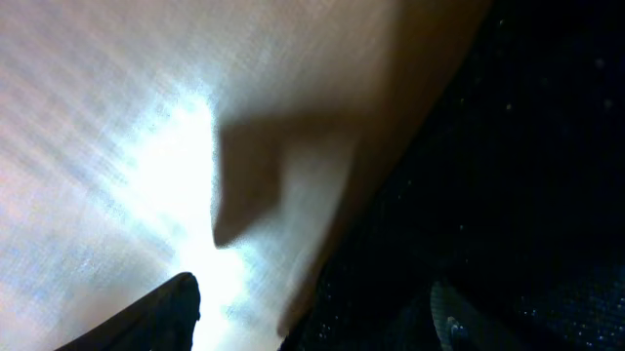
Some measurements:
Input: What's the camera depth reading for the surface at (309, 177), in centimetres?
Output: 10.1
Input: distance from camera to the surface at (15, 121), in centimetres?
Output: 9.3
Input: Between the surface at (38, 169) and the surface at (415, 15), what's the distance, in centimetres?
Output: 12.2
Input: What's the distance to the surface at (157, 94) from the camera position, in centimetres?
Output: 9.1
Input: At what distance from the camera does the surface at (38, 169) appear, in centimetres?
Output: 9.8
